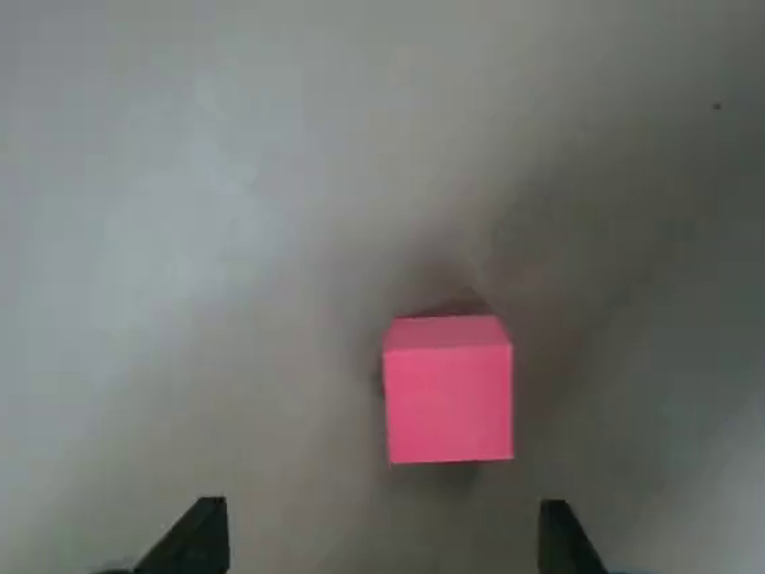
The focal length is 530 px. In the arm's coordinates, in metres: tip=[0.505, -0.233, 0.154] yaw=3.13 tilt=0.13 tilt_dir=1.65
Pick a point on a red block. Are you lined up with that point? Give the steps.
Red block: pixel (447, 365)
Where the gripper would land: (397, 396)
Gap right in the image: about 0.023 m
Gap up in the image: about 0.014 m
Image right, in the arm's axes = (cos(yaw), sin(yaw)) = (cos(3.13), sin(3.13)) = (-1.000, 0.012)
Image up, in the arm's axes = (-sin(yaw), cos(yaw)) = (-0.012, -1.000)
Move = gap right * image right + gap up * image up = 0.023 * (-1.000, 0.012) + 0.014 * (-0.012, -1.000) = (-0.023, -0.014) m
Target = tip + move = (0.505, -0.233) + (-0.023, -0.014) = (0.482, -0.247) m
Distance to move = sqrt((-0.023)^2 + (-0.014)^2) = 0.027 m
Lined up (within 0.02 m)? 0.027 >= 0.02, so no
